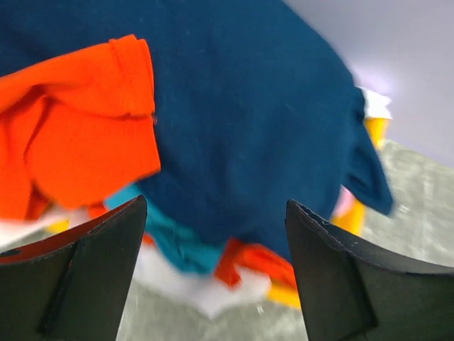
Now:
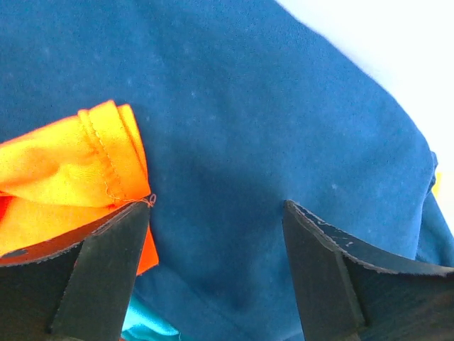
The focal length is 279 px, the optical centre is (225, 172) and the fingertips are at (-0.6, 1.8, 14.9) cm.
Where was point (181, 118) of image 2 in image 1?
[178, 51]
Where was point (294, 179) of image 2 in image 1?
[260, 99]
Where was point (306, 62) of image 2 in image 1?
[268, 12]
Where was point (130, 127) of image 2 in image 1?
[145, 57]
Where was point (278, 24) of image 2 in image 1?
out of view
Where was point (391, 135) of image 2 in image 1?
[327, 70]
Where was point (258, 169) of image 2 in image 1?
[234, 91]
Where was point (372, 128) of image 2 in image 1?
[314, 65]
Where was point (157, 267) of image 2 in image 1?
[159, 173]
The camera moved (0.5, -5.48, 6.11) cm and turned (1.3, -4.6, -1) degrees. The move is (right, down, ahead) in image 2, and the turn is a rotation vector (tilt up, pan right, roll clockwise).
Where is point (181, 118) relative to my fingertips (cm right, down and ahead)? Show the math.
Same point in image 1: (178, 51)
Lens distortion: small
Without the rotation = (178, 51) rotated by (-1.3, 4.6, 1) degrees = (203, 59)
Parallax in y = 59 − 118 = -59 px
Pixels from centre = 59 − 172 = -113 px
Depth = (focal length × move down − pixels from centre × move ahead) ÷ parallax = (279 × (-5.48) − (-113) × 6.11) ÷ (-59) = (-1528.92 − (-690.43)) ÷ (-59) = -838.49 ÷ (-59) = 14.2 cm
Right of the camera = (x − centre x) × depth ÷ focal length = (181 − 225) × 14.2 ÷ 279 = -2.2 cm
Down from the camera = (y − centre y) × depth ÷ focal length = (118 − 172) × 14.2 ÷ 279 = -2.7 cm
From the fingertips = (right, down, depth) − fingertips = (-2.2, -2.7, 14.2) − (-0.6, 1.8, 14.9) = (-1.6, -4.5, -0.7) cm
Between the fingers? no
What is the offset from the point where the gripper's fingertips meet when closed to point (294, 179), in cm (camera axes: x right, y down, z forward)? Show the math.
Same point in image 1: (260, 99)
Lens distortion: small
Without the rotation = (260, 99) rotated by (-1.3, 4.6, 1) degrees = (284, 106)
Parallax in y = 106 − 179 = -73 px
Pixels from centre = 106 − 172 = -66 px
Depth = (focal length × move down − pixels from centre × move ahead) ÷ parallax = (279 × (-5.48) − (-66) × 6.11) ÷ (-73) = (-1528.92 − (-403.26)) ÷ (-73) = -1125.66 ÷ (-73) = 15.4 cm
Right of the camera = (x − centre x) × depth ÷ focal length = (294 − 225) × 15.4 ÷ 279 = 3.8 cm
Down from the camera = (y − centre y) × depth ÷ focal length = (179 − 172) × 15.4 ÷ 279 = 0.4 cm
From the fingertips = (right, down, depth) − fingertips = (3.8, 0.4, 15.4) − (-0.6, 1.8, 14.9) = (4.4, -1.4, 0.5) cm
Between the fingers? maybe
